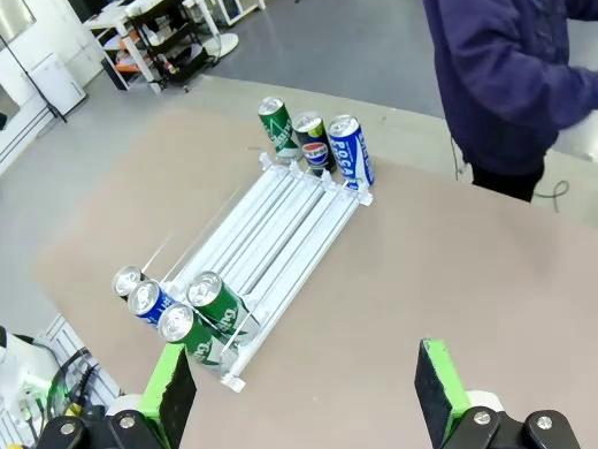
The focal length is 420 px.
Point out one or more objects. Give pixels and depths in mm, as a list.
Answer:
- rack [280, 236]: 751 mm

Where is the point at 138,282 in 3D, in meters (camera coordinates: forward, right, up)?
(0.571, -0.231, -0.084)

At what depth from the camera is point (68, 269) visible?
0.985m

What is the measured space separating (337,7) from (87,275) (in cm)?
280.6

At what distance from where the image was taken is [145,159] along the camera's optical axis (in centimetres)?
114.4

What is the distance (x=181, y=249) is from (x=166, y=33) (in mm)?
2417

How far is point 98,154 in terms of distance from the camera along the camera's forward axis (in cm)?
266.6

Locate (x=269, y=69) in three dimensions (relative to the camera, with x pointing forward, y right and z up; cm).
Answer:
(274.2, -20.4, 105.9)

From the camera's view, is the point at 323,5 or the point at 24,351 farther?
the point at 323,5

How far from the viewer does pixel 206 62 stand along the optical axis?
3009 mm

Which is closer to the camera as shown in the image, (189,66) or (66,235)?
(66,235)

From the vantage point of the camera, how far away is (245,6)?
11.425 ft

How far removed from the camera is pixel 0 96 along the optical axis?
2.983 meters

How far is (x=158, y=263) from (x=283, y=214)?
30.7cm

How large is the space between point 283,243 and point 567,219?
472 mm

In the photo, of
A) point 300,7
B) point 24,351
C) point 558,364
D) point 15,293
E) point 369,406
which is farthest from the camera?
point 300,7

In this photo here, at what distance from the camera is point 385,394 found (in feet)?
1.679

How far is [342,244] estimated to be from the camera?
2.253 feet
